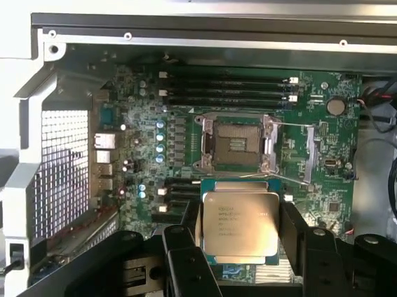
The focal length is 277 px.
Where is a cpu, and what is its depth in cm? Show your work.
Location: (240, 223)
Edges: (239, 263), (240, 180)
Apparent size = √((240 − 239)² + (263 − 180)²) = 83 px
True size ≈ 4.2 cm
Depth = focal length × true size / apparent size = 277 × 4.2 / 83 = 14.0 cm
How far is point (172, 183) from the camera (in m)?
0.336
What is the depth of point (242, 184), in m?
0.146
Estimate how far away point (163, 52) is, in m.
0.292
